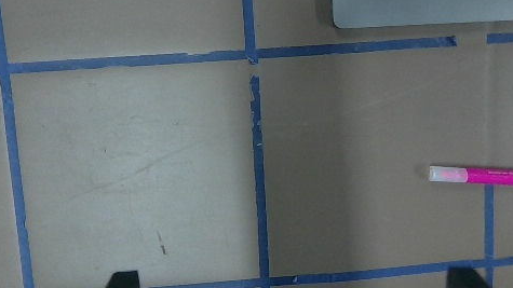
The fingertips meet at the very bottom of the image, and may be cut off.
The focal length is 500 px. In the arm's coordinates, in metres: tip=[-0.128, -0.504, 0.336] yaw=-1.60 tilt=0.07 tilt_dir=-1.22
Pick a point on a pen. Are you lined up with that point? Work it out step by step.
Pen: pixel (494, 177)
Going straight down, the gripper lands at: (244, 127)
Error right in the picture ≈ 0.257 m
Error up in the picture ≈ -0.059 m
Picture right, in the arm's axes = (cos(yaw), sin(yaw)) = (cos(-1.60), sin(-1.60)) = (-0.029, -1.000)
Picture up, in the arm's axes = (-sin(yaw), cos(yaw)) = (1.000, -0.029)
Move = error right * picture right + error up * picture up = 0.257 * (-0.029, -1.000) + (-0.059) * (1.000, -0.029) = (-0.066, -0.255) m
Goal = tip + move = (-0.128, -0.504) + (-0.066, -0.255) = (-0.194, -0.759) m
Length of the move = sqrt((-0.066)^2 + (-0.255)^2) = 0.263 m
Lined up (within 0.02 m)? 0.263 >= 0.02, so no
